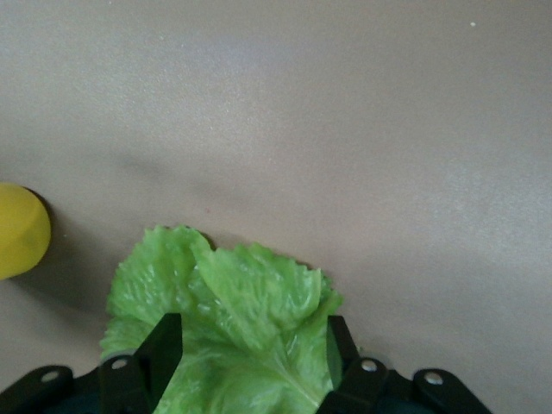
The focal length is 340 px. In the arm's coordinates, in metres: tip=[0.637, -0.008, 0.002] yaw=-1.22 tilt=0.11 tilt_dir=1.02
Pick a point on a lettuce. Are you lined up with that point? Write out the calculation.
Lettuce: pixel (254, 308)
Where the gripper would land: (256, 329)
Offset right in the picture ≈ 0.002 m
Offset up in the picture ≈ 0.016 m
Picture right, in the arm's axes = (cos(yaw), sin(yaw)) = (cos(-1.22), sin(-1.22)) = (0.344, -0.939)
Picture up, in the arm's axes = (-sin(yaw), cos(yaw)) = (0.939, 0.344)
Move = offset right * picture right + offset up * picture up = 0.002 * (0.344, -0.939) + 0.016 * (0.939, 0.344) = (0.016, 0.004) m
New position = tip + move = (0.637, -0.008) + (0.016, 0.004) = (0.653, -0.004) m
Distance to move = sqrt(0.016^2 + 0.004^2) = 0.016 m
Lined up (within 0.02 m)? 0.016 < 0.02, so yes
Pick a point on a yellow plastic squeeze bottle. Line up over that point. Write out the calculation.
Yellow plastic squeeze bottle: pixel (23, 216)
Where the gripper would land: (256, 329)
Offset right in the picture ≈ -0.102 m
Offset up in the picture ≈ 0.059 m
Picture right, in the arm's axes = (cos(yaw), sin(yaw)) = (cos(-1.22), sin(-1.22)) = (0.344, -0.939)
Picture up, in the arm's axes = (-sin(yaw), cos(yaw)) = (0.939, 0.344)
Move = offset right * picture right + offset up * picture up = -0.102 * (0.344, -0.939) + 0.059 * (0.939, 0.344) = (0.020, 0.116) m
New position = tip + move = (0.637, -0.008) + (0.020, 0.116) = (0.657, 0.108) m
Distance to move = sqrt(0.020^2 + 0.116^2) = 0.118 m
Lined up before moving (within 0.02 m)? 0.118 >= 0.02, so no
